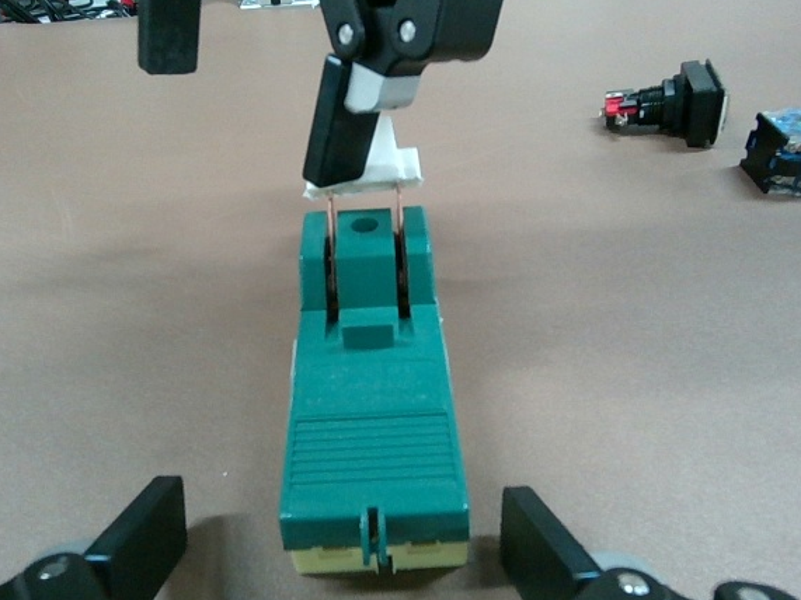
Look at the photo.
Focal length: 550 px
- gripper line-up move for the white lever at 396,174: right by 1.6 centimetres, up by 10.6 centimetres
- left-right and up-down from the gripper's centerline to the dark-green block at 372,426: right by 0.8 centimetres, up by 3.4 centimetres
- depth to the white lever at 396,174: 19.5 centimetres
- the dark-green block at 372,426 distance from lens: 13.7 centimetres
